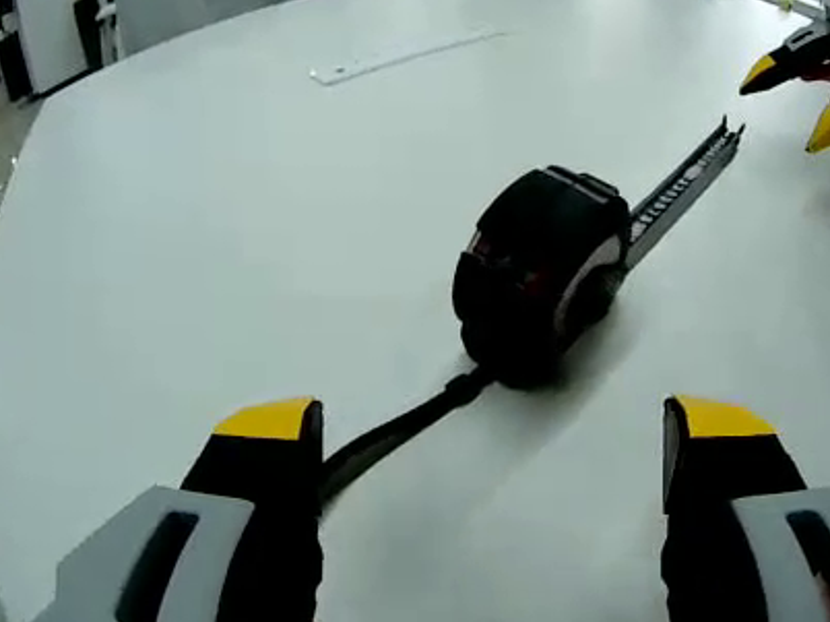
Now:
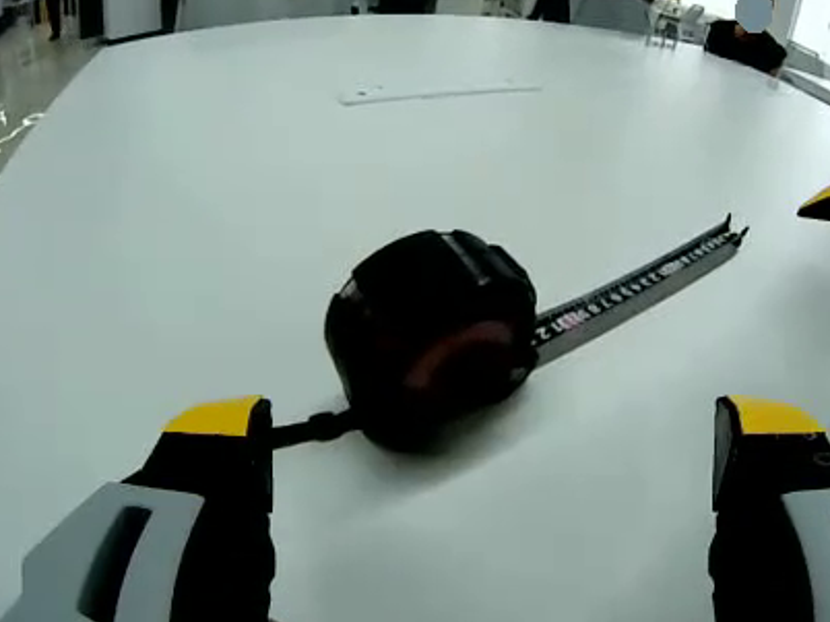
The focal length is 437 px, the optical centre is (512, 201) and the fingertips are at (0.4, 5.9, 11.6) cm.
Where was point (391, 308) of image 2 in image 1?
[528, 250]
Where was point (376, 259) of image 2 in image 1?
[498, 207]
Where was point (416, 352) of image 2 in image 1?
[561, 284]
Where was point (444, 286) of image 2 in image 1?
[571, 215]
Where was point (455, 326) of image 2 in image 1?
[589, 250]
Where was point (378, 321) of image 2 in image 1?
[519, 265]
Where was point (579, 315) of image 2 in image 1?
[637, 227]
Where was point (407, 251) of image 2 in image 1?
[527, 192]
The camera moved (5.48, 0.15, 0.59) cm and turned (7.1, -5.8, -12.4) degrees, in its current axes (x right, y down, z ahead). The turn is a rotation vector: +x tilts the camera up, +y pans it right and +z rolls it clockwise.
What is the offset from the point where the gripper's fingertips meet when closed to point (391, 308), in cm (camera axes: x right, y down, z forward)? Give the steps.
Same point in image 1: (528, 250)
Lens distortion: small
Corrected for the turn = (528, 250) rotated by (-7.1, 5.8, 12.4) degrees = (556, 313)
Shift in x = 556 - 391 = 165 px
Pixels from centre = 556 - 512 = 44 px
Depth = (focal length * move right - pixels from centre * move ahead) / shift = (437 * 5.48 - 44 * 0.59) / 165 = (2394.76 - 25.96) / 165 = 2368.8 / 165 = 14.4 cm
Right of the camera ~ -4.2 cm
Down from the camera ~ 3.7 cm
Offset = (right, down, depth) - fingertips = (-4.2, 3.7, 14.4) - (0.4, 5.9, 11.6) = (-4.6, -2.2, 2.8) cm
Is that point where the fingertips would close? no
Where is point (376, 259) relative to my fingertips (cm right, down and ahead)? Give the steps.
Same point in image 1: (498, 207)
Lens distortion: small
Corrected for the turn = (498, 207) rotated by (-7.1, 5.8, 12.4) degrees = (535, 263)
Shift in x = 535 - 376 = 159 px
Pixels from centre = 535 - 512 = 23 px
Depth = (focal length * move right - pixels from centre * move ahead) / shift = (437 * 5.48 - 23 * 0.59) / 159 = (2394.76 - 13.57) / 159 = 2381.19 / 159 = 15.0 cm
Right of the camera ~ -4.8 cm
Down from the camera ~ 2.1 cm
Offset = (right, down, depth) - fingertips = (-4.8, 2.1, 15.0) - (0.4, 5.9, 11.6) = (-5.2, -3.8, 3.4) cm
Is that point where the fingertips would close? no
